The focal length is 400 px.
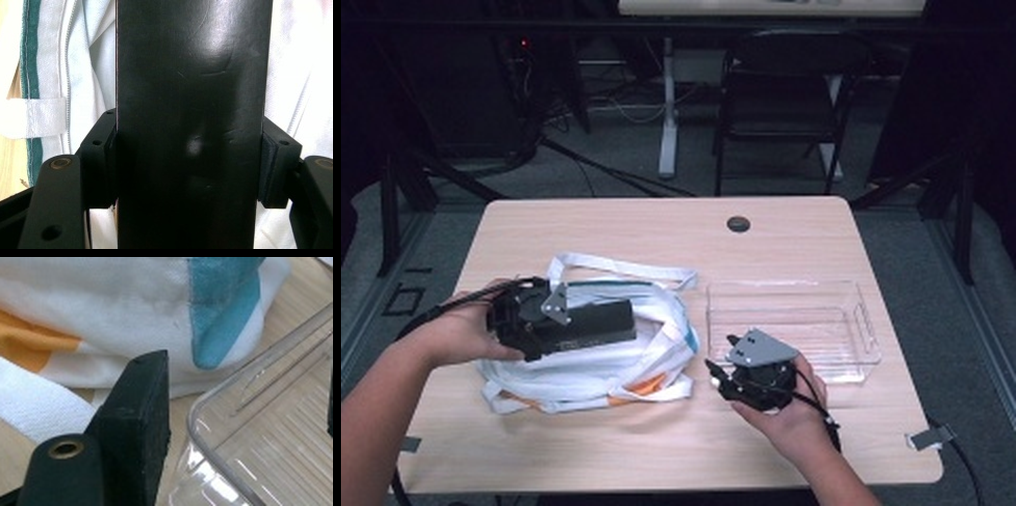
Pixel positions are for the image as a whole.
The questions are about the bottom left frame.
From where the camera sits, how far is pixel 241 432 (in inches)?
8.10

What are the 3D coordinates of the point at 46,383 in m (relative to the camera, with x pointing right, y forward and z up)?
(-0.046, 0.161, 0.000)

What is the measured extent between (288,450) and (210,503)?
51mm

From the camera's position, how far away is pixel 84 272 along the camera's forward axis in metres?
0.153

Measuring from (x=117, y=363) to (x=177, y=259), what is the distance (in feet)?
0.213

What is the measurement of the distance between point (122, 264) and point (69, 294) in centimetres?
3.1

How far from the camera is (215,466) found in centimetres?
11.4

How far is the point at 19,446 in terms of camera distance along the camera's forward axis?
190 mm

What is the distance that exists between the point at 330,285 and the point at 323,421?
0.403 feet

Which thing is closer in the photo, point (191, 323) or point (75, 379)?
point (191, 323)

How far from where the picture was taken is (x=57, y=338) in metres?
0.181

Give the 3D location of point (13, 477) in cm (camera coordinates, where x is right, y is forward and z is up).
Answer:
(-6.5, 18.2, -4.1)

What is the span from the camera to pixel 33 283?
16.7 cm

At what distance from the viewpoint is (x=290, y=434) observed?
20.8 cm

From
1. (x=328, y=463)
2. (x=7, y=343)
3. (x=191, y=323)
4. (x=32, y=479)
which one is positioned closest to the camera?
(x=32, y=479)

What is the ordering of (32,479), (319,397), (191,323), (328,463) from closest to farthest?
1. (32,479)
2. (191,323)
3. (328,463)
4. (319,397)

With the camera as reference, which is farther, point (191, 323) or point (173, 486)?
point (173, 486)

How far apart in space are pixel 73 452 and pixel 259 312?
135mm

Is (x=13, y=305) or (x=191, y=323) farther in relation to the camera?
(x=13, y=305)

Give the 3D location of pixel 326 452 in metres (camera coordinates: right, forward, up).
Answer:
(0.085, 0.204, -0.038)

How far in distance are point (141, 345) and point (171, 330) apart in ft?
0.052

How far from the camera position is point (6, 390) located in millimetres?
155

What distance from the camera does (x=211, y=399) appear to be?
126 mm
